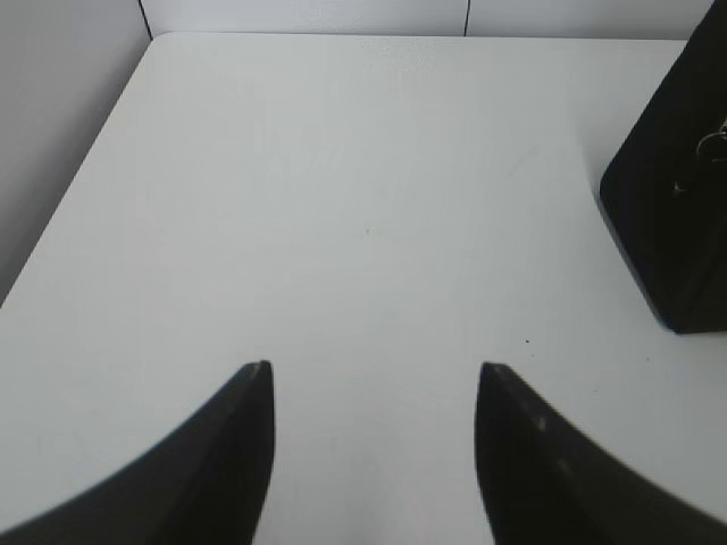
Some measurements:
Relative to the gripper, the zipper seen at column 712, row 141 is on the right.
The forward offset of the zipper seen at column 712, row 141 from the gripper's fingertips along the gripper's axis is 0.26m.
